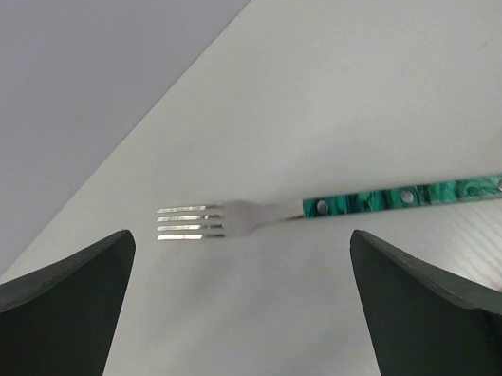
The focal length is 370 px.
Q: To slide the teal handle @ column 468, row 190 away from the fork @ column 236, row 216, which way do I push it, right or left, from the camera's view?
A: right
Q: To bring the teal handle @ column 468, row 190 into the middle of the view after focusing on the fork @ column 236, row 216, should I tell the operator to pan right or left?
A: right
